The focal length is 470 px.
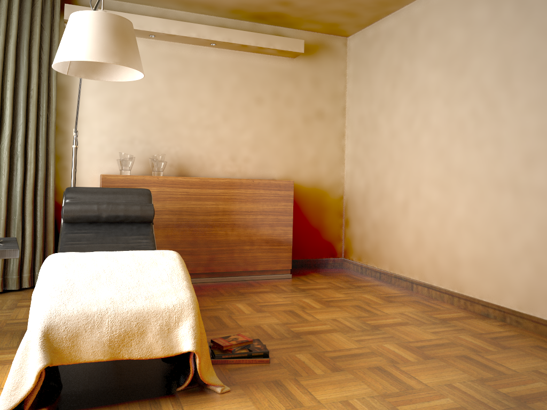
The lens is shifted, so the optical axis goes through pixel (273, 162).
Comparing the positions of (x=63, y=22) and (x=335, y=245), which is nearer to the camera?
(x=63, y=22)

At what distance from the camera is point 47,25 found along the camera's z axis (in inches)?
149

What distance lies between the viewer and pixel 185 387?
1932mm

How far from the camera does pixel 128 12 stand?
4.30 m

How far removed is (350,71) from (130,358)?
395 centimetres

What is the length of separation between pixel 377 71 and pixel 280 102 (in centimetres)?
101

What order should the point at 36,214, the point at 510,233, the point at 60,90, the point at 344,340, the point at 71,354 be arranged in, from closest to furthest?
the point at 71,354 → the point at 344,340 → the point at 510,233 → the point at 36,214 → the point at 60,90

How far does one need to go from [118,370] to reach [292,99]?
3297 mm

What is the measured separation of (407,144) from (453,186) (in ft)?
2.18

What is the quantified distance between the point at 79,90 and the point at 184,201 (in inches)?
48.5

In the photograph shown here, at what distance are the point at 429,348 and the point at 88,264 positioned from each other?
1790 mm

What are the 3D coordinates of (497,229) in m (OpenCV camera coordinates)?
(1.50, 0.45, 3.16)

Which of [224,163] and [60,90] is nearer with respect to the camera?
[60,90]

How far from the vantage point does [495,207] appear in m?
3.18

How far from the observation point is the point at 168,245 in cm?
392

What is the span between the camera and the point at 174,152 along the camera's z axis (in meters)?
4.41

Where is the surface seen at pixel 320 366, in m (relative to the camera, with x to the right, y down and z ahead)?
(0.22, 0.96, 2.23)

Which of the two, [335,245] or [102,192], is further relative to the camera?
[335,245]

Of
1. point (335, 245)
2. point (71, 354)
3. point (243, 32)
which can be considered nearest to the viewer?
point (71, 354)

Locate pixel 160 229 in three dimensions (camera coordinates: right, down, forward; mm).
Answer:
(-935, 557, 3906)

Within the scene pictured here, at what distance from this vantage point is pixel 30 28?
368 centimetres

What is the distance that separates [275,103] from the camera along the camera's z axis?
15.7ft

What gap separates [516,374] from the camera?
2.20 metres
